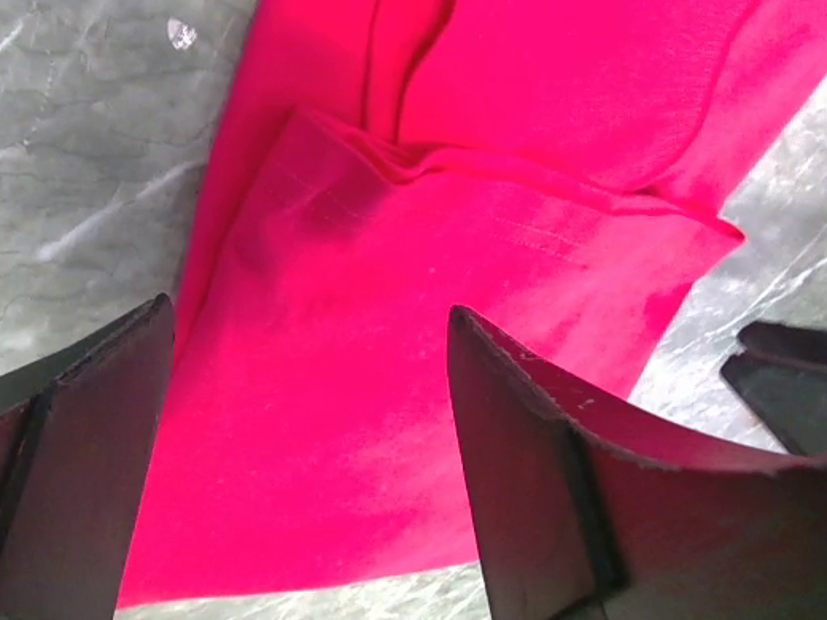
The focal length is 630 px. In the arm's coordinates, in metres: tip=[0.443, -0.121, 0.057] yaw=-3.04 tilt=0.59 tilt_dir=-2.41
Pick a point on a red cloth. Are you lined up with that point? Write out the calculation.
Red cloth: at (517, 72)
Where the gripper would land: (267, 264)
Gap right in the image ≈ 0.079 m
Gap up in the image ≈ 0.042 m
Image right, in the arm's axes = (cos(yaw), sin(yaw)) = (cos(-3.04), sin(-3.04)) = (-0.995, -0.101)
Image up, in the arm's axes = (-sin(yaw), cos(yaw)) = (0.101, -0.995)
Move = gap right × image right + gap up × image up = 0.079 × (-0.995, -0.101) + 0.042 × (0.101, -0.995) = (-0.074, -0.050) m
Target = tip + move = (0.443, -0.121) + (-0.074, -0.050) = (0.369, -0.171) m
Length of the move = √((-0.074)² + (-0.050)²) = 0.089 m
Lined up (within 0.02 m)? 0.089 ≥ 0.02, so no
